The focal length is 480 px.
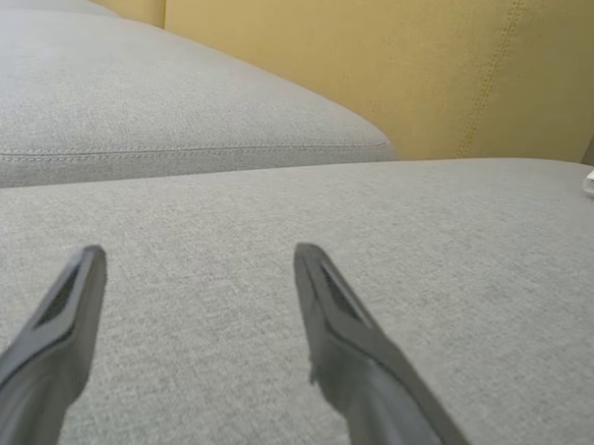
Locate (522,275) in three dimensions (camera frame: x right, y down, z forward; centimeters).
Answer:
(10.7, 2.6, 25.7)

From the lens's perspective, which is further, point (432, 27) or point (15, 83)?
point (432, 27)

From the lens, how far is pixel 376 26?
0.757m

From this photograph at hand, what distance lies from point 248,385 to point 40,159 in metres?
0.343

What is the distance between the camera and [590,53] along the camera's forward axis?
0.701 meters

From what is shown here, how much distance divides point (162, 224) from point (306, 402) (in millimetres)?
117

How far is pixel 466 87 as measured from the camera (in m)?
0.668

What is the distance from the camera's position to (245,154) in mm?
512

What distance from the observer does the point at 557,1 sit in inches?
24.67

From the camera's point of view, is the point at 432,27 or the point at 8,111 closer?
the point at 8,111

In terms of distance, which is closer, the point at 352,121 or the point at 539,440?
the point at 539,440

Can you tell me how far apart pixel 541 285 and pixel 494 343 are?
0.232 feet

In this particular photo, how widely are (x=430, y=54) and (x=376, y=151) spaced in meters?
0.171

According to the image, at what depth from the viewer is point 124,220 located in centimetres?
22.1

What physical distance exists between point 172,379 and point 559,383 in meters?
0.132

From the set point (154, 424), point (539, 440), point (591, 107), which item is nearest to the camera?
point (154, 424)

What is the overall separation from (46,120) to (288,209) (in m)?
0.288

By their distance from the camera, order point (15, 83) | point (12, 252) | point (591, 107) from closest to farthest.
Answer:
point (12, 252)
point (15, 83)
point (591, 107)

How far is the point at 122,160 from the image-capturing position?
43.5 cm

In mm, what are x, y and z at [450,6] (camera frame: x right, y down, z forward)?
(194, -279, 663)

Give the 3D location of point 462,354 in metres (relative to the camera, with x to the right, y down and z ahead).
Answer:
(0.058, 0.047, 0.186)

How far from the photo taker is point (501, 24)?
63.2 cm

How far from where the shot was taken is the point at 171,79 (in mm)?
587
